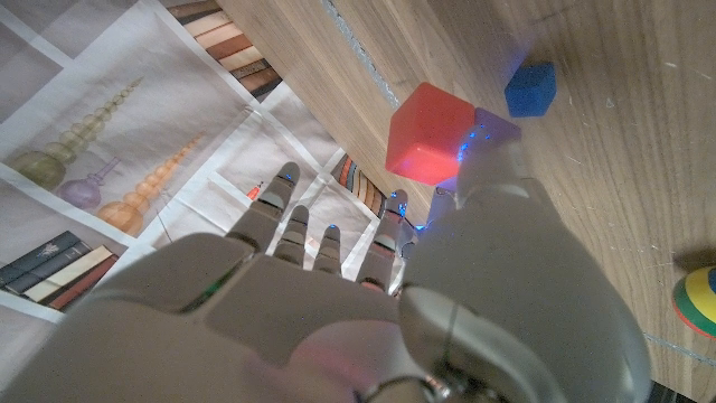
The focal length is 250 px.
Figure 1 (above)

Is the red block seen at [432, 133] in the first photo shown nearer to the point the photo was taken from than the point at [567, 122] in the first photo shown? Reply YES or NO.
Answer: YES
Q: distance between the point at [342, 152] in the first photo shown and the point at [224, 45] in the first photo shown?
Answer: roughly 29.2 cm
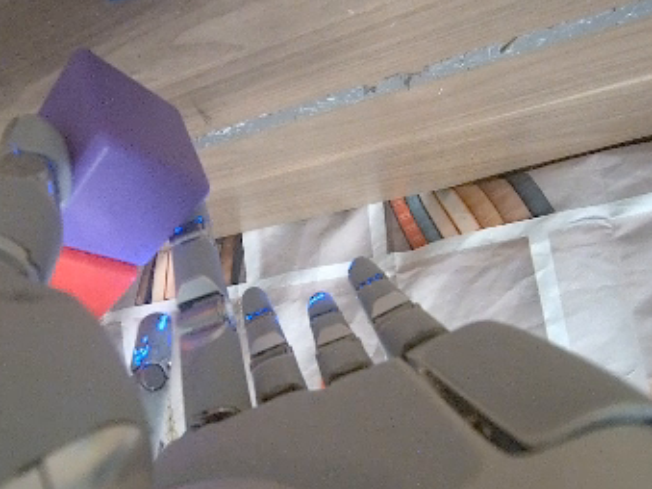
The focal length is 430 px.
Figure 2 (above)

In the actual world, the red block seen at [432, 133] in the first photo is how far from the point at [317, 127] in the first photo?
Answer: roughly 45.0 cm
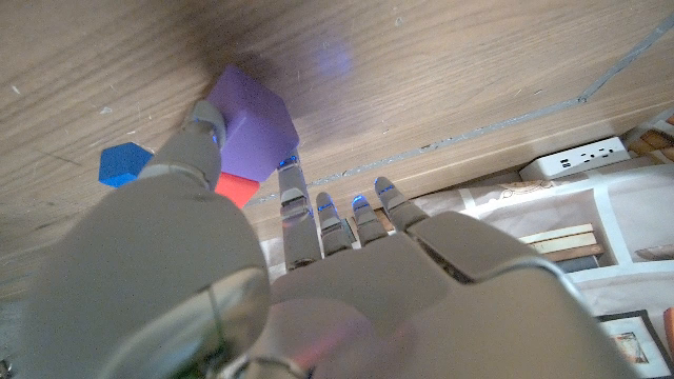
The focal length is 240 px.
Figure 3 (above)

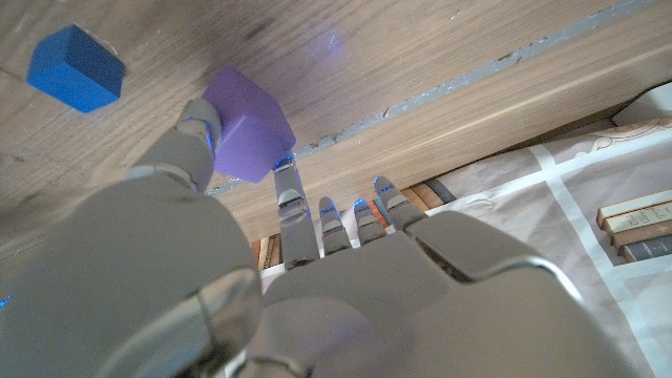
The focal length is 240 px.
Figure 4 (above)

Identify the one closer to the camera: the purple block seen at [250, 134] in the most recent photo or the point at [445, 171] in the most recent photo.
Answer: the purple block seen at [250, 134] in the most recent photo
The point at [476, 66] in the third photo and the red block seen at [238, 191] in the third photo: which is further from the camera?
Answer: the point at [476, 66] in the third photo
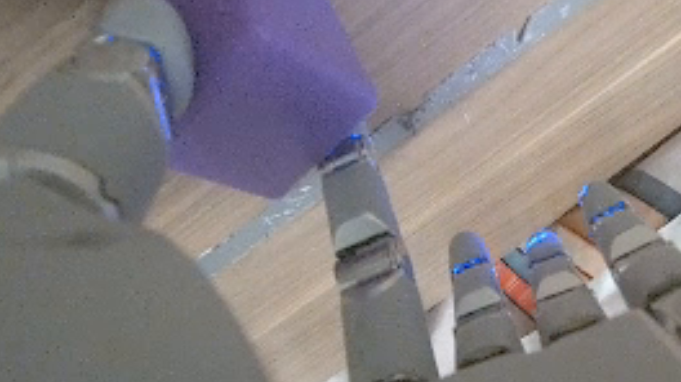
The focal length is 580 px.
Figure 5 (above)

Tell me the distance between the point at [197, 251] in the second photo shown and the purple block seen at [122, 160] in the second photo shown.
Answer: roughly 3.7 cm
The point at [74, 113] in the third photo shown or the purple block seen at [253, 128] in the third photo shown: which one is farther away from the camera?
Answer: the point at [74, 113] in the third photo shown
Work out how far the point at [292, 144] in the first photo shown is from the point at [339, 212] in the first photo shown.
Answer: roughly 17.3 cm
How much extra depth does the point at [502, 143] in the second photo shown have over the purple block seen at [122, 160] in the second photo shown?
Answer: roughly 32.0 cm
